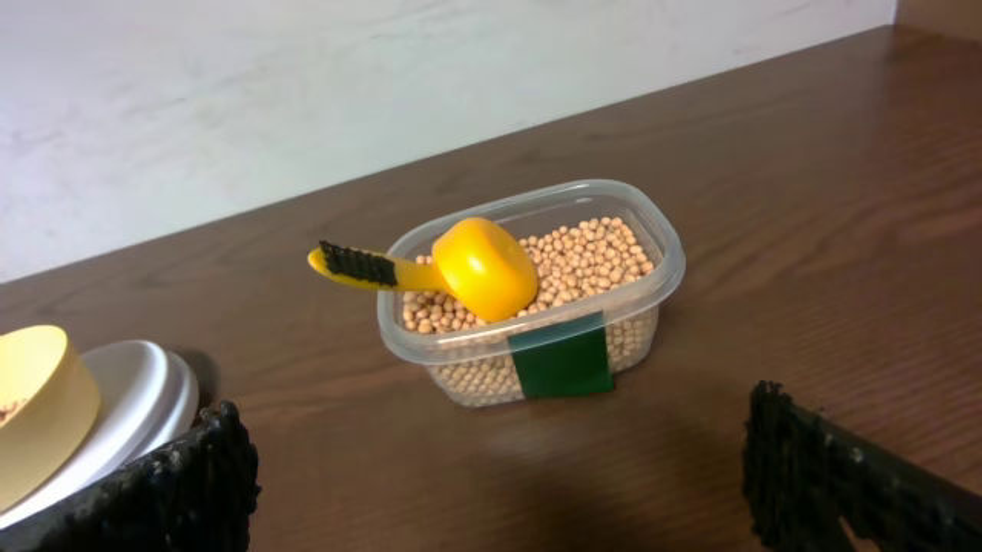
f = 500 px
How far is the yellow scoop at 482,269 from the end effector fingertips? In cm, please. No need to be exact. Format: JSON
=> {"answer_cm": 17}
Distance between end-effector fingertips and the bowl at 52,396? In cm, please. No need to be exact. Format: JSON
=> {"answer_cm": 28}
